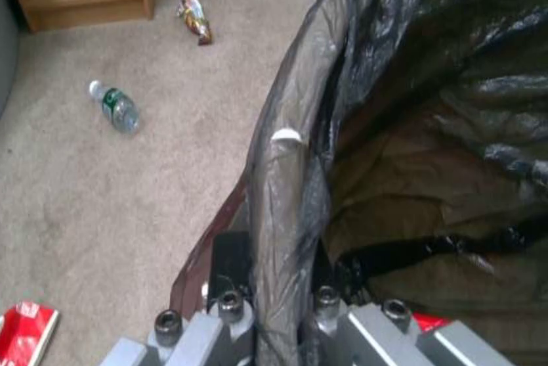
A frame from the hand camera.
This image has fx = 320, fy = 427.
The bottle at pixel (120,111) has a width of 6.0 cm.
